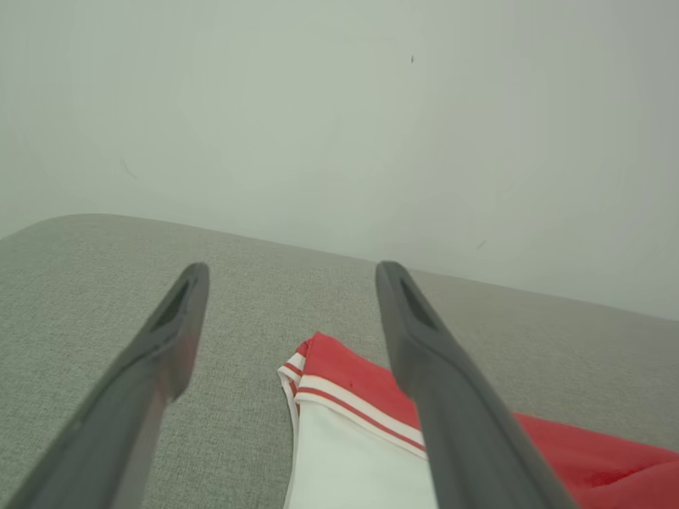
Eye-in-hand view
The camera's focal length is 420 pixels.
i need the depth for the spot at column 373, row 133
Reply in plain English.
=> Approximately 61.4 cm.
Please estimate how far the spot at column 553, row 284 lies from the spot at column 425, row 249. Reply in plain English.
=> That's roughly 22.5 cm.
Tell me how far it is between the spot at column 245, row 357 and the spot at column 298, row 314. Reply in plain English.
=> About 7.5 cm.
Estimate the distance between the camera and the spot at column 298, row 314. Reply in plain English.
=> Close to 35.3 cm.
